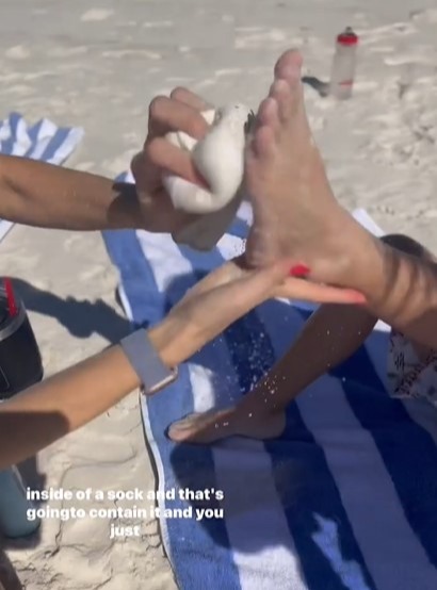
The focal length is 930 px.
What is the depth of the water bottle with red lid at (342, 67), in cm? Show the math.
Endpoints: (349, 26), (340, 99)
Physical size: about 25.0 cm
Apparent size = sqrt((349 - 340)^2 + (99 - 26)^2) = 74 px
Depth = focal length * physical size / apparent size = 930 * 25.0 / 74 = 314.2 cm
